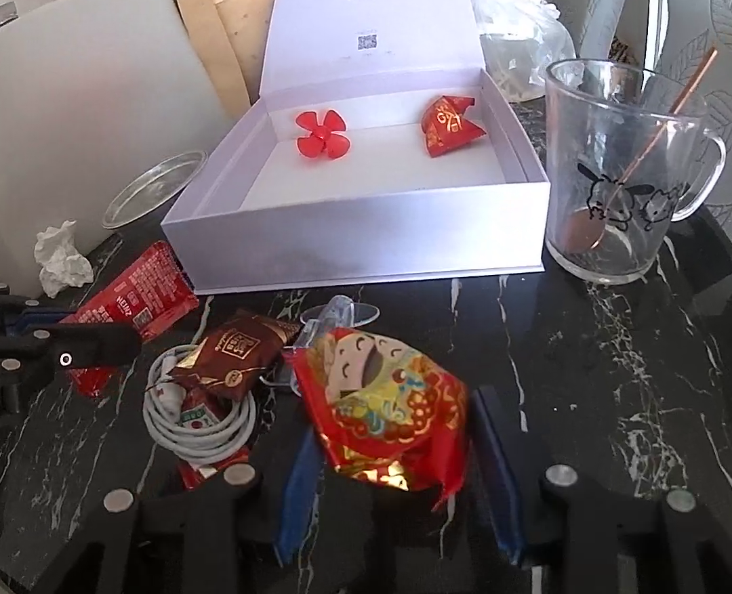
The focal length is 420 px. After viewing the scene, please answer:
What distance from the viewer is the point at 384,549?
141mm

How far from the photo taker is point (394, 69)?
35.1 centimetres

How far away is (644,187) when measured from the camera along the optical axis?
15.2 centimetres

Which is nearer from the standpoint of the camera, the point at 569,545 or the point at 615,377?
the point at 569,545

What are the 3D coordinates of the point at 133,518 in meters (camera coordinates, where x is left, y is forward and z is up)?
(0.045, 0.062, -0.042)

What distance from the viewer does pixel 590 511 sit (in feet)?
0.196

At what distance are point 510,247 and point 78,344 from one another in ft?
0.703

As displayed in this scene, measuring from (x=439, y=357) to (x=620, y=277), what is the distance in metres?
0.111

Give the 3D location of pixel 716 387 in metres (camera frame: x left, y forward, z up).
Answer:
(-0.174, 0.150, -0.048)

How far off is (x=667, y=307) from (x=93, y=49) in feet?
1.688

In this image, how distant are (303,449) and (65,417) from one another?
0.223 metres

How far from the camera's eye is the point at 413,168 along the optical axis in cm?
32.3

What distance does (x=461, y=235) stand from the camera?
0.707ft

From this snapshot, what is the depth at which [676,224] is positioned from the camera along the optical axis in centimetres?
23.4

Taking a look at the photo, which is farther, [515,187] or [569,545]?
[515,187]

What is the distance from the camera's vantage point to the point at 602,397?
0.166m

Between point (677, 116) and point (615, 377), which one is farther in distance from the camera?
point (615, 377)
